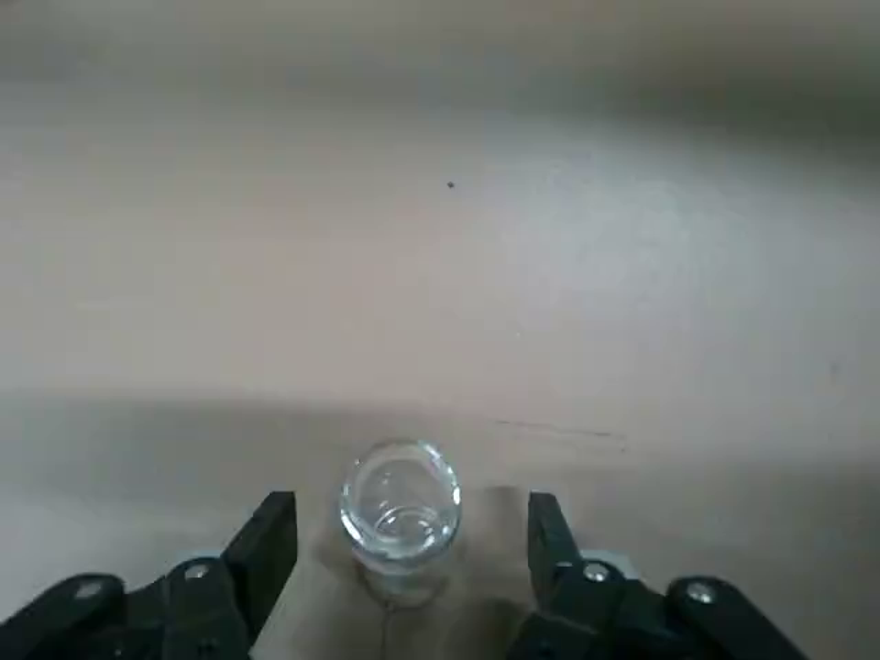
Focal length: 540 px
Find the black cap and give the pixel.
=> not in the image
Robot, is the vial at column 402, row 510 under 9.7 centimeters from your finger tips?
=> yes
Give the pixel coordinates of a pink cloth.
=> not found
